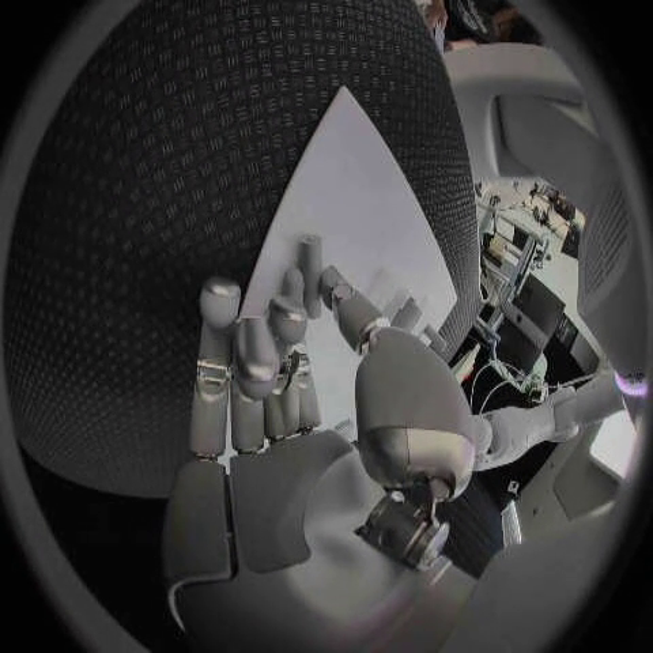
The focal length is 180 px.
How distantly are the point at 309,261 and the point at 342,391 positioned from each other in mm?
172

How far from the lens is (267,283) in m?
0.121

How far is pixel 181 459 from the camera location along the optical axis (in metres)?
0.170

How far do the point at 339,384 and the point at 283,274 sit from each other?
0.504 feet

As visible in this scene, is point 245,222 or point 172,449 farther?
point 172,449

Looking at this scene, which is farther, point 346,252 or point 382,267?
point 382,267

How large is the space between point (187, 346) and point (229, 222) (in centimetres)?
8.0

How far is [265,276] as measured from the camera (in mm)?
118

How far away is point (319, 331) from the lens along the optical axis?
0.170m

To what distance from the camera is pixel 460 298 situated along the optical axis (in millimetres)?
344

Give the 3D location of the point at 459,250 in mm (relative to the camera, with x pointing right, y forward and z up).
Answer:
(221, 235, 97)

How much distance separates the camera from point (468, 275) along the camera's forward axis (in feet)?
1.015

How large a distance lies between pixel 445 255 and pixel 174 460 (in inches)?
17.06

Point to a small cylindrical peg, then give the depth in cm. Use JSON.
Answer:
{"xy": [310, 253], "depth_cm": 11.9}

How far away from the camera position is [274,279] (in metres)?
0.122

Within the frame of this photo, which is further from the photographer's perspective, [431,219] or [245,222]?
[431,219]

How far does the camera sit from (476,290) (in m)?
0.397

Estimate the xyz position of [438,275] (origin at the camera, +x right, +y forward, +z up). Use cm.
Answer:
(17.0, 23.0, 6.0)
